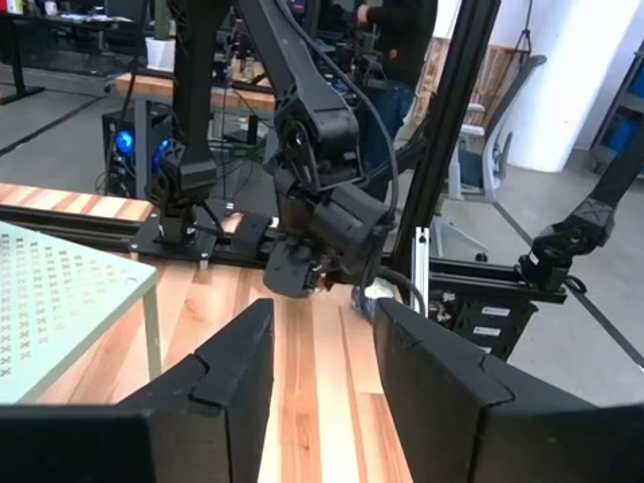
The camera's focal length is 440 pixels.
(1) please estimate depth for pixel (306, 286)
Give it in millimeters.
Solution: 550 millimeters
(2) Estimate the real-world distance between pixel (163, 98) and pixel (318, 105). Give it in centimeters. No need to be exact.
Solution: 143 centimeters
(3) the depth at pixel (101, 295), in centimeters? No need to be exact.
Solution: 35 centimeters
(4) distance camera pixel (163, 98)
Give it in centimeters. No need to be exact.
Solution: 168 centimeters
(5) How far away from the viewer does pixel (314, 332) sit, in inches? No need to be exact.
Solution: 26 inches
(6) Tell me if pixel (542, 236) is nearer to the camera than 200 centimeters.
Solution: Yep
